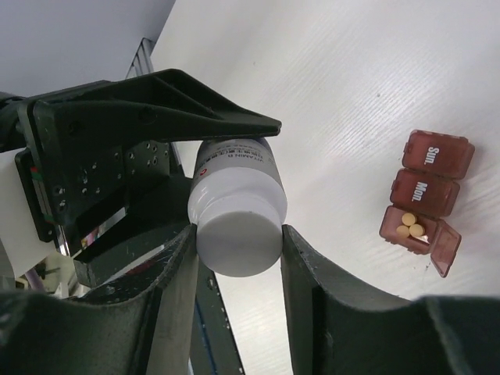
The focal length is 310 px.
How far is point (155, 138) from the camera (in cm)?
15.2
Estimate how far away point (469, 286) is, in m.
0.21
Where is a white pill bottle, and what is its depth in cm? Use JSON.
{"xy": [237, 206], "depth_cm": 12.6}
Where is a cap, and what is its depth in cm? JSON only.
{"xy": [238, 234], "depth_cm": 13.0}
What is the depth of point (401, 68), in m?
0.26
